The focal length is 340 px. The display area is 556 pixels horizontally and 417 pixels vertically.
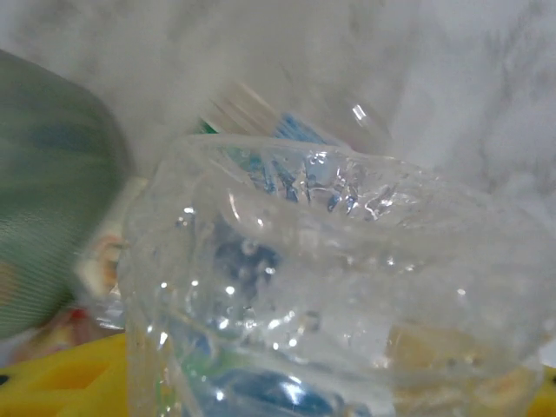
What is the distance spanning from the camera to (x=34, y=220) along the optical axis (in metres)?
0.20

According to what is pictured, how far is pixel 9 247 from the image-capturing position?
18.6 cm

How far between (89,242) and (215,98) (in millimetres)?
125

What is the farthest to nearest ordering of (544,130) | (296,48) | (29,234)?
(296,48) → (29,234) → (544,130)

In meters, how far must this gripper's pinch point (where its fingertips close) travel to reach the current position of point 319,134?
0.10

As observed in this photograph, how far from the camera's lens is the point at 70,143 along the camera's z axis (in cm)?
22.5

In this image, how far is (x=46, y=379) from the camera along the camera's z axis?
6.4cm

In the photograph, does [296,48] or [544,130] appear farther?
[296,48]

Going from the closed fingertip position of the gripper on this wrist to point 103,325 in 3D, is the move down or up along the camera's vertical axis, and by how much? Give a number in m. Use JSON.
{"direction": "down", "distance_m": 0.032}

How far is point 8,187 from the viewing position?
0.18 meters

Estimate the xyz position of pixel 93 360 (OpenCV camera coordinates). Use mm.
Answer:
(-39, 31, 71)

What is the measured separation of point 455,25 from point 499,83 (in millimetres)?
40

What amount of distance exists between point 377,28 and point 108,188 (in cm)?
20.7

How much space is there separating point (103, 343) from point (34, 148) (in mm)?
175

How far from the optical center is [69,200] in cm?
21.7

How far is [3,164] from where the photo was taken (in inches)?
7.22

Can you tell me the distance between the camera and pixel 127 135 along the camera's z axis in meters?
0.27

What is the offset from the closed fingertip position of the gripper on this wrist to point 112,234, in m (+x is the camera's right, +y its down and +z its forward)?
(-0.096, -0.023, 0.103)

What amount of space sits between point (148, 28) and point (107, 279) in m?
0.19

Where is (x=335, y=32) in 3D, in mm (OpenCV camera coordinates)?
(36, -109, 208)

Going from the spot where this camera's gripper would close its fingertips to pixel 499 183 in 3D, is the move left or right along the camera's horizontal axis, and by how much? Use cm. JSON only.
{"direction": "right", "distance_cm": 11.4}

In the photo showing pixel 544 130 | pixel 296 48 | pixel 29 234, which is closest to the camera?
pixel 544 130

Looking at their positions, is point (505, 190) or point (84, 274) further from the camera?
point (84, 274)

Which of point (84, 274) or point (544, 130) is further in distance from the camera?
point (84, 274)

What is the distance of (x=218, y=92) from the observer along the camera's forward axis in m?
0.24

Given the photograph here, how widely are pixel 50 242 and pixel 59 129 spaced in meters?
0.07

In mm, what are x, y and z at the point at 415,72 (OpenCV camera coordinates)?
(78, -78, 191)
